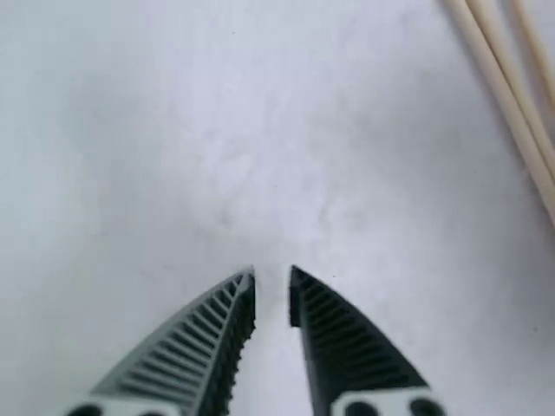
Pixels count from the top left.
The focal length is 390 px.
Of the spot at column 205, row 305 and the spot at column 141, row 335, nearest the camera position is the spot at column 205, row 305.
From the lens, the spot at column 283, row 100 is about 17.2 cm away.
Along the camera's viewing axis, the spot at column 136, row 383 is 8.2 cm out.
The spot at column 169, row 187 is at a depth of 17.6 cm.
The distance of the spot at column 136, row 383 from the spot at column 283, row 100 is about 12.8 cm.
